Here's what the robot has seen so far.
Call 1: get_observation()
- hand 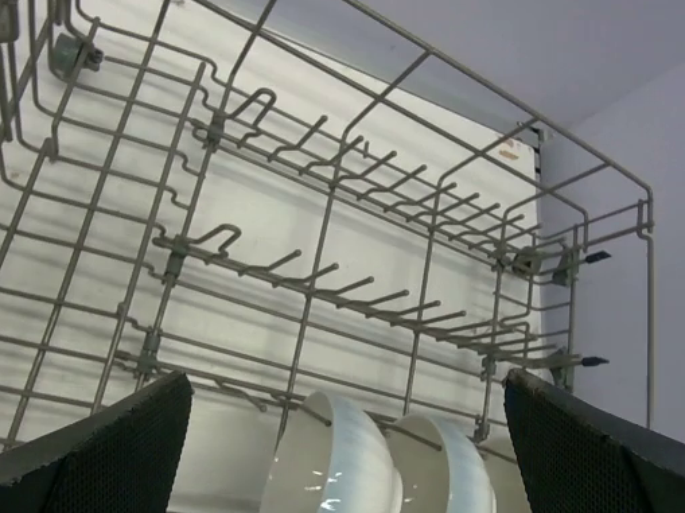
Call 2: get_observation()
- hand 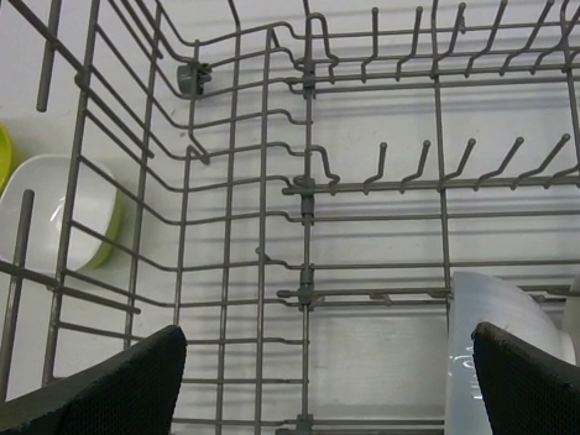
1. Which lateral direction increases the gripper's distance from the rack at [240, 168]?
Right.
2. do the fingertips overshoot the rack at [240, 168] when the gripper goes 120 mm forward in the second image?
No.
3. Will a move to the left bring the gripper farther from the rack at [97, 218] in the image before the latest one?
No.
